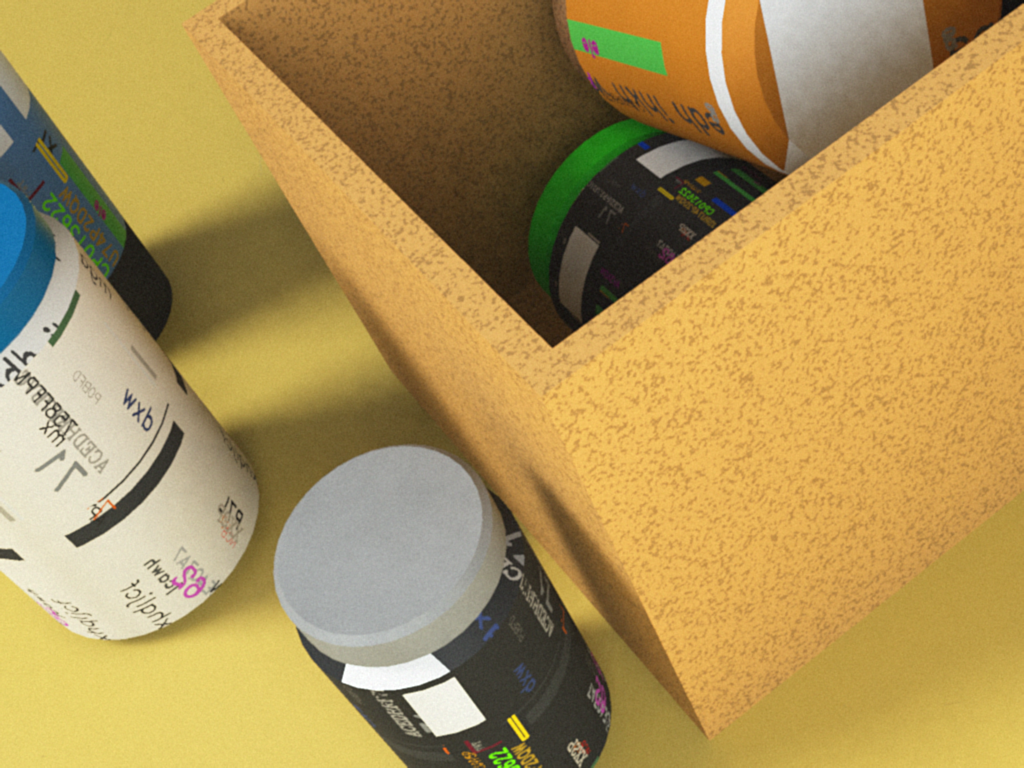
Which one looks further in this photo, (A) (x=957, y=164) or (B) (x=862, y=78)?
(B) (x=862, y=78)

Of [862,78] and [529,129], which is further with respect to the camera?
[529,129]

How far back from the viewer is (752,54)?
0.367 metres

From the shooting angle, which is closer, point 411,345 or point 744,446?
point 744,446

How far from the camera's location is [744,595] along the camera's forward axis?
390 mm

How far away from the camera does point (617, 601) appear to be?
0.406 metres

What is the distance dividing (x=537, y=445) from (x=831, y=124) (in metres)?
0.118

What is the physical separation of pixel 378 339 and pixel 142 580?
0.117 meters

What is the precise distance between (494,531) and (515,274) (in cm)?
20.7

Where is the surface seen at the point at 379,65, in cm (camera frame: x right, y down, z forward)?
(-4.2, -10.2, 46.6)

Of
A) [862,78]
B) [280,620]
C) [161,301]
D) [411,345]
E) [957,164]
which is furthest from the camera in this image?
[161,301]

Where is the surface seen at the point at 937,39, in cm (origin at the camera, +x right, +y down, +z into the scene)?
(11.3, -9.1, 38.7)

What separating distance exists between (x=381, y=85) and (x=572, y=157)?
0.218 feet

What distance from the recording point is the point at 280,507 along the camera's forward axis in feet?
1.748

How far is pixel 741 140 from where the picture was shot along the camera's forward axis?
38.8 cm

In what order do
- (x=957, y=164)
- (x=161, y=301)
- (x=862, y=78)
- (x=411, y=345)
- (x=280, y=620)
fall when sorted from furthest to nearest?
(x=161, y=301) > (x=280, y=620) > (x=411, y=345) > (x=862, y=78) > (x=957, y=164)

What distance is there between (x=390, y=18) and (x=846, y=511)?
0.208 m

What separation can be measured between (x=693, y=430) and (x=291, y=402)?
0.261 meters

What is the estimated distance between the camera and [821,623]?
423 mm

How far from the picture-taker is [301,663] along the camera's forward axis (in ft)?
1.601

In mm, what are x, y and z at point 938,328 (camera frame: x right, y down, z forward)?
(107, -14, 367)

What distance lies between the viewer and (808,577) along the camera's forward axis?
1.323 feet

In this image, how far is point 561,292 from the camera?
477mm
